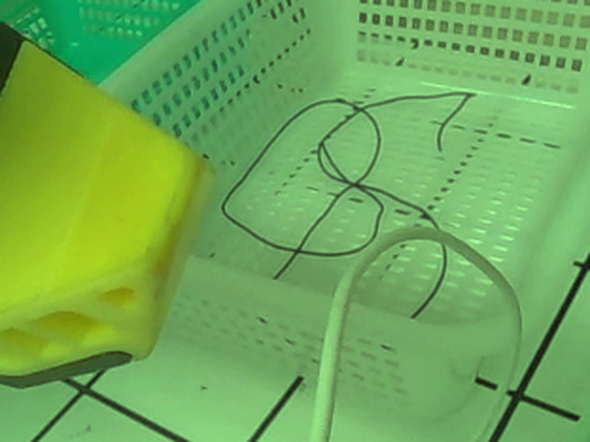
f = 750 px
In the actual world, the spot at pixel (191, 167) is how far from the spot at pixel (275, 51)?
45.4 centimeters
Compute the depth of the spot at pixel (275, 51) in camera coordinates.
53.2 centimeters
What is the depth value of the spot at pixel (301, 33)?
55.6 centimeters
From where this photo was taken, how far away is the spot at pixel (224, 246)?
45.7 centimeters
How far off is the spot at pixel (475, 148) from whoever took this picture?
50.3 centimeters
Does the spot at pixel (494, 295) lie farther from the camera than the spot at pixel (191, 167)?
Yes
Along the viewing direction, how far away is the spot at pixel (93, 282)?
9.4 centimeters
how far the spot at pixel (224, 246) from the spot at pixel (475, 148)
18.0 centimeters
